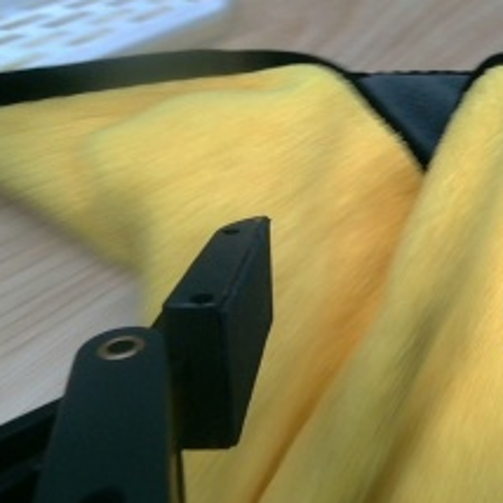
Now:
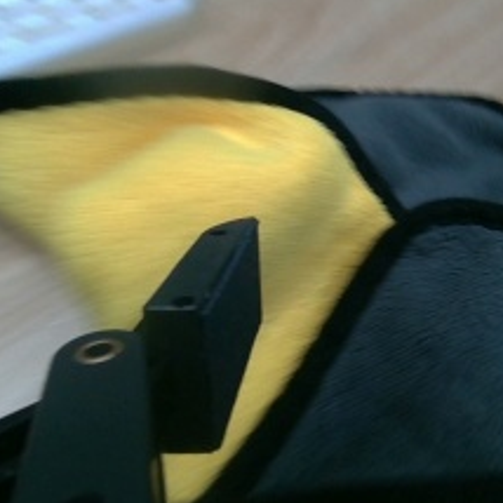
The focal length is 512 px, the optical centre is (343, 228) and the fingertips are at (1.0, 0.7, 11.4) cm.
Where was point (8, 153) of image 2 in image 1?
[35, 137]
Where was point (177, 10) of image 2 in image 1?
[212, 9]
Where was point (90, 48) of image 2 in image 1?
[128, 47]
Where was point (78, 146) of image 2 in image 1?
[102, 128]
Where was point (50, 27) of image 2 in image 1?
[93, 31]
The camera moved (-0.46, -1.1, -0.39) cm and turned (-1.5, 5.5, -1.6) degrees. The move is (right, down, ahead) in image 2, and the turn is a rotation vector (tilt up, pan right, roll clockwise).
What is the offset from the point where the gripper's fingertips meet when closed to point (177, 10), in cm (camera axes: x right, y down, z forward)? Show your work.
Match in image 1: (212, 9)
Lens distortion: small
Without the rotation = (212, 9) rotated by (1.5, -5.5, 1.6) degrees = (163, -18)
Parallax in y = -18 - 10 = -28 px
Pixels from centre = -18 - 228 = -246 px
Depth = (focal length · move down - pixels from centre · move ahead) / parallax = (512 · (-1.1) - (-246) · (-0.39)) / (-28) = (-563.2 - 95.94) / (-28) = -659.14 / (-28) = 23.5 cm
Right of the camera = (x - centre x) · depth / focal length = (177 - 343) · 23.5 / 512 = -7.6 cm
Down from the camera = (y - centre y) · depth / focal length = (10 - 228) · 23.5 / 512 = -10.0 cm
Offset = (right, down, depth) - fingertips = (-7.6, -10.0, 23.5) - (1.0, 0.7, 11.4) = (-8.6, -10.7, 12.1) cm
Between the fingers? no
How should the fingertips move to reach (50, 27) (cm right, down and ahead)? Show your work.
Match in image 1: (93, 31)
Lens distortion: small
Without the rotation = (93, 31) rotated by (1.5, -5.5, 1.6) degrees = (32, -4)
Parallax in y = -4 - 27 = -31 px
Pixels from centre = -4 - 228 = -232 px
Depth = (focal length · move down - pixels from centre · move ahead) / parallax = (512 · (-1.1) - (-232) · (-0.39)) / (-31) = (-563.2 - 90.48) / (-31) = -653.68 / (-31) = 21.1 cm
Right of the camera ≈ -12.2 cm
Down from the camera ≈ -8.4 cm
Offset = (right, down, depth) - fingertips = (-12.2, -8.4, 21.1) - (1.0, 0.7, 11.4) = (-13.2, -9.1, 9.7) cm
Between the fingers? no
